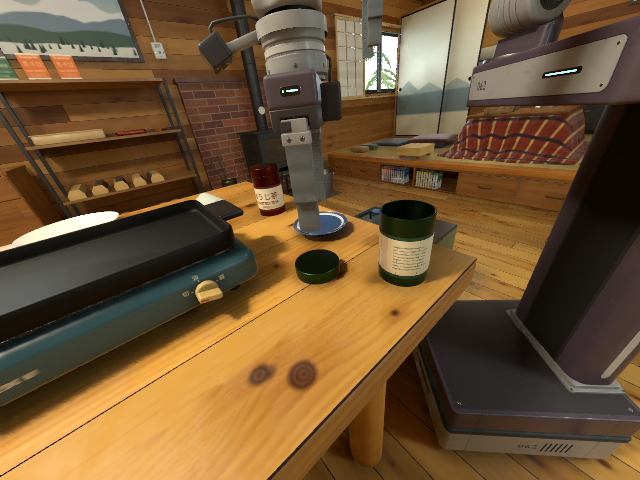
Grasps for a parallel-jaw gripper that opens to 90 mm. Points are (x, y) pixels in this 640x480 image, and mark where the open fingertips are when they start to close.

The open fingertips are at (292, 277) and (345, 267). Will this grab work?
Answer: Yes

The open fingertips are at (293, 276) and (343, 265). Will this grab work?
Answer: Yes

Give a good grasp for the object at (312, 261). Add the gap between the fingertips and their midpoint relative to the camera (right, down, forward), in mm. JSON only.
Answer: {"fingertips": [[291, 272], [344, 265]], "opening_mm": 90, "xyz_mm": [-3, 48, 381]}

